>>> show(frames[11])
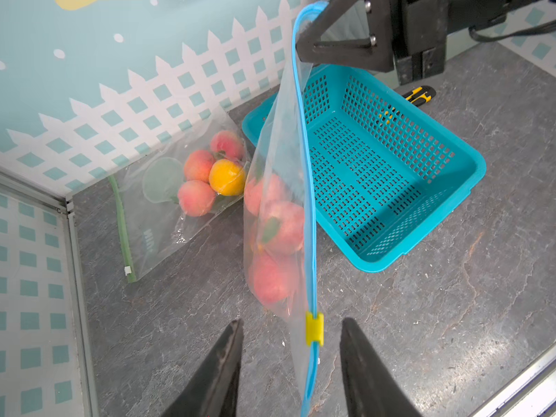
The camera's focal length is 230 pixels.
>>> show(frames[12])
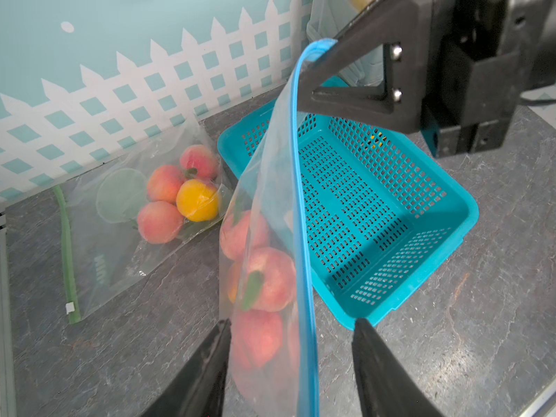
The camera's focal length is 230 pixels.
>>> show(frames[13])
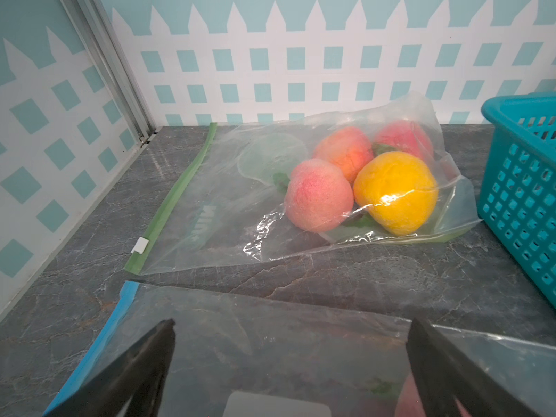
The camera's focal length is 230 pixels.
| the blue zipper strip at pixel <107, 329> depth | 19.8 centimetres |
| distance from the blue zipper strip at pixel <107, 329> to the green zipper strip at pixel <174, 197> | 14.1 centimetres |
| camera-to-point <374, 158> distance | 22.8 centimetres |
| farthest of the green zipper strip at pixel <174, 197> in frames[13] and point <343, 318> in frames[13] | the green zipper strip at pixel <174, 197> in frames[13] |
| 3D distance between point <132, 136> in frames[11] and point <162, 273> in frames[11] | 32.8 centimetres |
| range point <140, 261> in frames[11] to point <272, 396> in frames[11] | 33.5 centimetres |
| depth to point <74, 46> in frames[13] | 33.9 centimetres |
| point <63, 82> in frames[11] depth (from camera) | 44.4 centimetres |
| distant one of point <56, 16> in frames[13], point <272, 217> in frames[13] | point <56, 16> in frames[13] |
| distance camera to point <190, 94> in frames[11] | 57.4 centimetres |
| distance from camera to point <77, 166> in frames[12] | 53.1 centimetres |
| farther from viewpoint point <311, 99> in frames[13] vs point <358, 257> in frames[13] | point <311, 99> in frames[13] |
